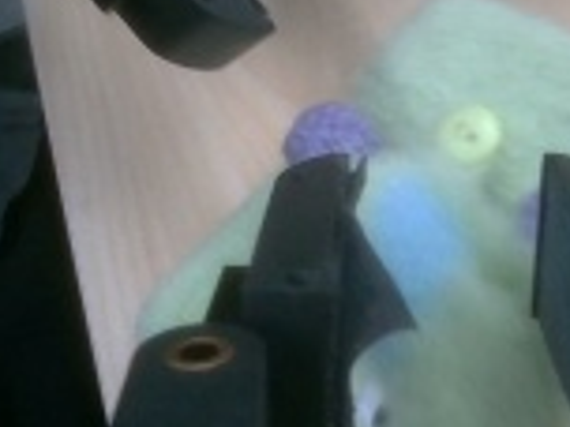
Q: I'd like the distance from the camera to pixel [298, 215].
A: About 8.6 centimeters
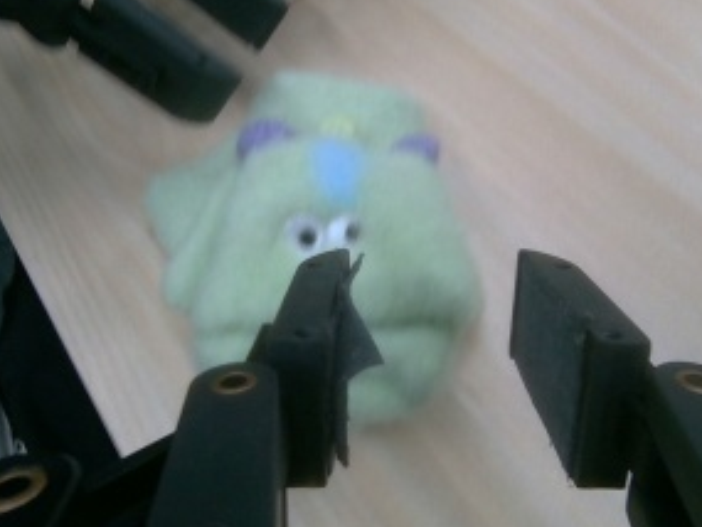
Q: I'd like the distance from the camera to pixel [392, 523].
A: About 14.8 centimeters
